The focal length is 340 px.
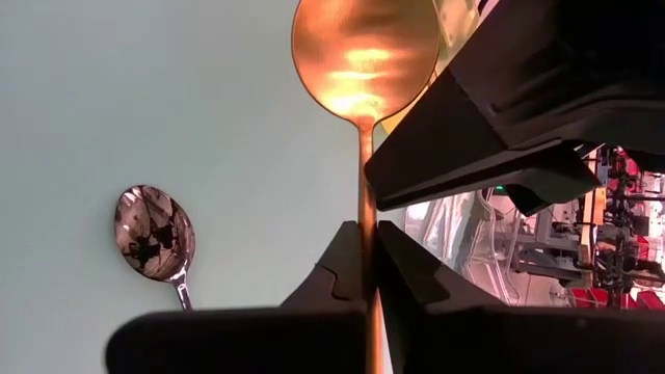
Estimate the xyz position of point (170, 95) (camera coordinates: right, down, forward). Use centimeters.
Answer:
(-9.4, -5.3, 19.6)

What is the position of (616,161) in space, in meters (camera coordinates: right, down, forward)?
(2.679, -0.229, 3.151)

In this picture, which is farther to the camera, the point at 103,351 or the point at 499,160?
the point at 103,351

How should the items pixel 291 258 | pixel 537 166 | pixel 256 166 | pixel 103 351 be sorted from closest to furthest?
1. pixel 537 166
2. pixel 103 351
3. pixel 256 166
4. pixel 291 258

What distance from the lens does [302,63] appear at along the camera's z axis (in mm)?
117

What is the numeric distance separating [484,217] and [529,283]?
383.6cm

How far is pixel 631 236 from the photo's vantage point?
9.747 feet

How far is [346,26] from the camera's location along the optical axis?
112 millimetres

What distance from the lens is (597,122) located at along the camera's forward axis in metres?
0.084

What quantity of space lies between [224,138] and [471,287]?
0.631 feet

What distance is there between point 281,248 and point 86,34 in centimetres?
17.7

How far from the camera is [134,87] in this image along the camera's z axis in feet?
0.594

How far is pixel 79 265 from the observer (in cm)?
16.4

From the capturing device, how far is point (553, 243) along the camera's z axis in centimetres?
287.4

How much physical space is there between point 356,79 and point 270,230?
0.165 metres

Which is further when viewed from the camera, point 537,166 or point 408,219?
point 408,219

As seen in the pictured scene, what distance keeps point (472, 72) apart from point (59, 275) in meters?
0.194

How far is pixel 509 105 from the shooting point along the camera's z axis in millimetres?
87

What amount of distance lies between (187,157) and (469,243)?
485 millimetres

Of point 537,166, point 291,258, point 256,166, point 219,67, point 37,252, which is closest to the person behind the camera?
point 537,166

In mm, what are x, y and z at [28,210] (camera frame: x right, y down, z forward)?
(-135, 11, 149)

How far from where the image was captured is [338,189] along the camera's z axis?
313 millimetres

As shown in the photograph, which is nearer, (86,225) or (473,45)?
(473,45)
